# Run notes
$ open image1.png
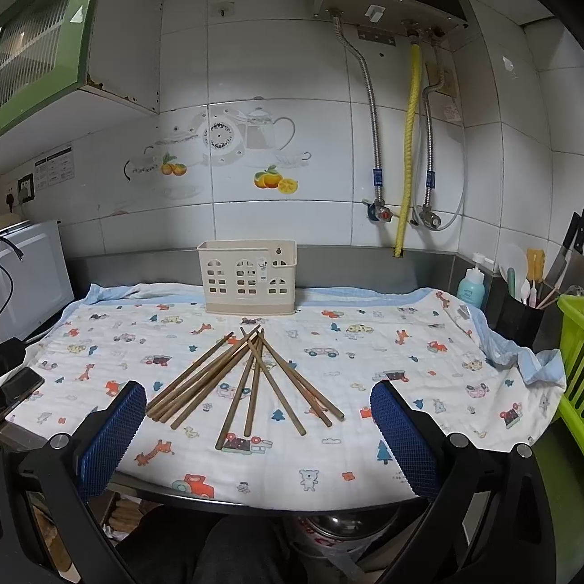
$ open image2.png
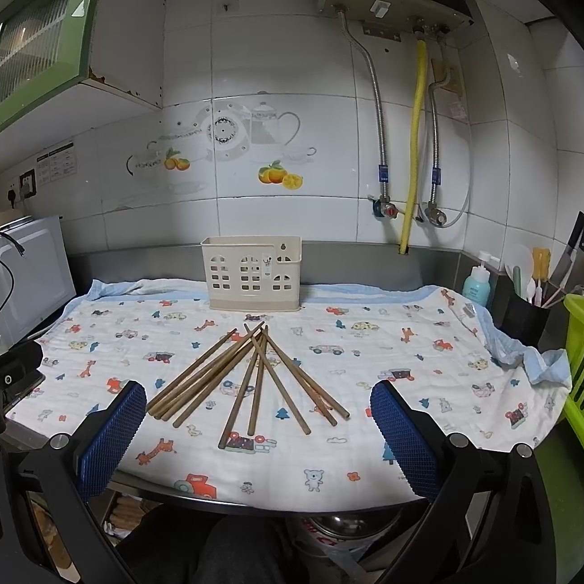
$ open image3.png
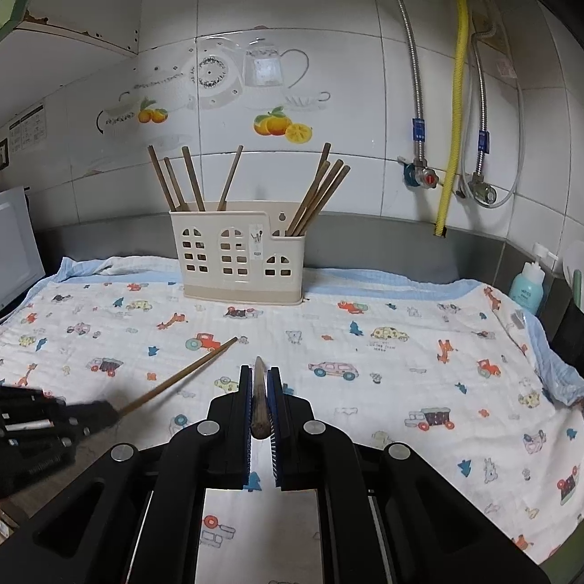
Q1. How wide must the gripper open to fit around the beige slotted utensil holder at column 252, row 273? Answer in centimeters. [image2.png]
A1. Around 19.0 centimetres, I'd say.

